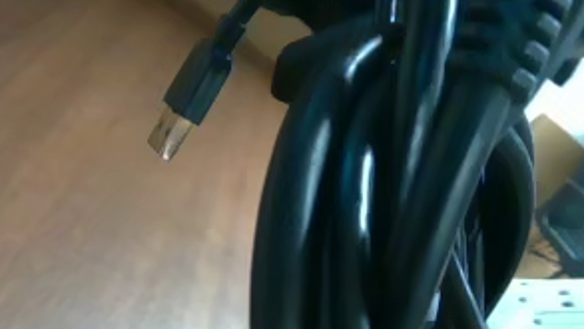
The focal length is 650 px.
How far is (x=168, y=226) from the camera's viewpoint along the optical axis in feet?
1.847

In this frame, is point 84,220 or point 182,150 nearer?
point 84,220

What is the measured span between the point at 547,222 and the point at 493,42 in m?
2.658

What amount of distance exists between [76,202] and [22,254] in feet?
0.240

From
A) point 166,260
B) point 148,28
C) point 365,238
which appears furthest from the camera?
point 148,28

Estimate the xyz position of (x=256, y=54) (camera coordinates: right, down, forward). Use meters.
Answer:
(-0.048, -0.151, 0.919)

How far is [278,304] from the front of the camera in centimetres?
7.6

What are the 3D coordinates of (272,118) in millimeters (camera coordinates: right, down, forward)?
(-23, -56, 823)

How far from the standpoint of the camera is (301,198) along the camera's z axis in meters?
0.079

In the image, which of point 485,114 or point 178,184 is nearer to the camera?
point 485,114

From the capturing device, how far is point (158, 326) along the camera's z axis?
48.0 centimetres

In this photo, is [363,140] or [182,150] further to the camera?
[182,150]

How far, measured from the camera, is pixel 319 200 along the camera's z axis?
0.080 meters

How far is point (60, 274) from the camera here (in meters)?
0.458

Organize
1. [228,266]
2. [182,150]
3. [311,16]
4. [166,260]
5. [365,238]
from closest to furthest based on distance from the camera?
[365,238], [311,16], [166,260], [228,266], [182,150]

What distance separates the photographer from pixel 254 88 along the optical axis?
84.6cm

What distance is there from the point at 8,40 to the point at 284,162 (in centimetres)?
58.0

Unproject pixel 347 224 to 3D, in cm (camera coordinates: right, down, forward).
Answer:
(0.7, 0.7, 7.9)

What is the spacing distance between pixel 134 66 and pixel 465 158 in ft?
2.138

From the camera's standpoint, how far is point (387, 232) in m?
0.081

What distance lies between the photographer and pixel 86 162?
55.2cm

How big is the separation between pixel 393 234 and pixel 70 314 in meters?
0.405
